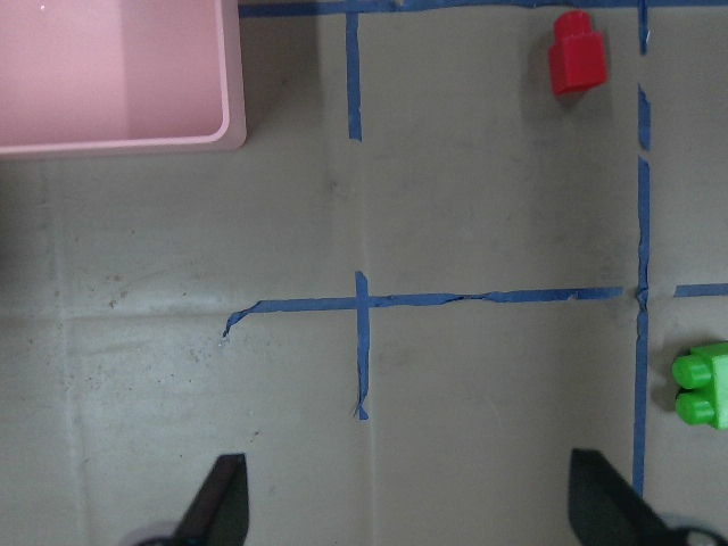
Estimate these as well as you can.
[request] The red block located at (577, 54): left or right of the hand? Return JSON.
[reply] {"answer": "right"}
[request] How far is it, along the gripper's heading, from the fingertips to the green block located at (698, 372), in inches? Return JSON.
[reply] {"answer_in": 10.4}
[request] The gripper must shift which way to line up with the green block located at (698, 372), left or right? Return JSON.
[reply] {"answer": "right"}
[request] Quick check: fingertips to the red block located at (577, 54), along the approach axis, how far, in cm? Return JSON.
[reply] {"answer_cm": 25.5}
